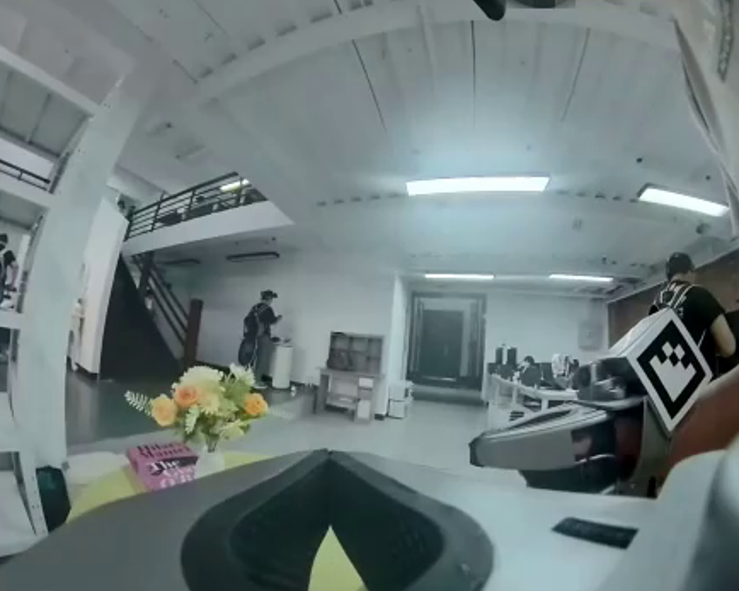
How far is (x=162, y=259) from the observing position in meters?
4.922

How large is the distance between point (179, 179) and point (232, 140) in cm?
632.8

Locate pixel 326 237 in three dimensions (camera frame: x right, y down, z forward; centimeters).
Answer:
(-66.7, -91.6, 394.9)

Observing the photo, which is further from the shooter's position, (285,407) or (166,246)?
(166,246)

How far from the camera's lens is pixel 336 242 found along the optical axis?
4.169 meters

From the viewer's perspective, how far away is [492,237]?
3.786 meters

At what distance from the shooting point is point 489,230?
360.3 centimetres

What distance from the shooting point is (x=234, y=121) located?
1878mm

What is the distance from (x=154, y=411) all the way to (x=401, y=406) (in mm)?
4112

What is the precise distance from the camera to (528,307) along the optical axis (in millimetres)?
5716

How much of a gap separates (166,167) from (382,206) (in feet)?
22.836

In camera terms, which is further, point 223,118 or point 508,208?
point 508,208

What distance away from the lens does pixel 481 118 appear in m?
1.818

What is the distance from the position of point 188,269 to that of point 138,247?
1315 millimetres

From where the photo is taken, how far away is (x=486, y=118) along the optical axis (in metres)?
1.808

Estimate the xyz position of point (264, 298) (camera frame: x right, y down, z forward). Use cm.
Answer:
(-172.2, 4.1, 400.9)

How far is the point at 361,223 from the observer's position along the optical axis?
3.755 metres

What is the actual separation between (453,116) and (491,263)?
339.5 centimetres

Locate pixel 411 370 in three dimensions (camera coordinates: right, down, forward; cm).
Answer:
(107.3, 187.0, 629.6)

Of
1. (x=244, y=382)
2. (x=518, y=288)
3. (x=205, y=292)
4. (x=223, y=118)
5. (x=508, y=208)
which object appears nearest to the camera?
(x=244, y=382)

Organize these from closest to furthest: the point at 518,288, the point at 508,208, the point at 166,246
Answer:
the point at 508,208 → the point at 166,246 → the point at 518,288

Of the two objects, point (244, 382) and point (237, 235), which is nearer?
point (244, 382)

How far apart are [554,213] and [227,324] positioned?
5734mm
